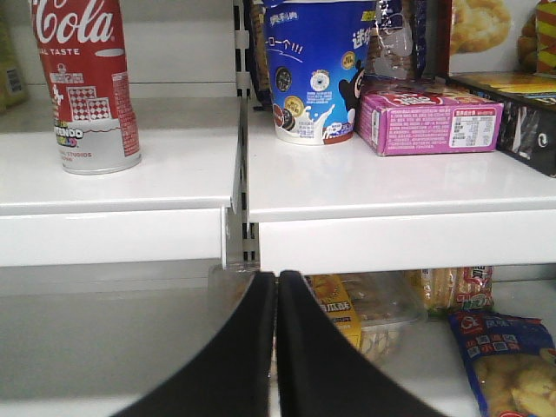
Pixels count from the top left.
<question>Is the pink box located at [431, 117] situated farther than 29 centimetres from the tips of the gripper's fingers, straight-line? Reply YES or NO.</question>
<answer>NO</answer>
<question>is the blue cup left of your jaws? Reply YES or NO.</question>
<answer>NO</answer>
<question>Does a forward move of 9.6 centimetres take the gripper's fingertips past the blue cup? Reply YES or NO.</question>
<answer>NO</answer>
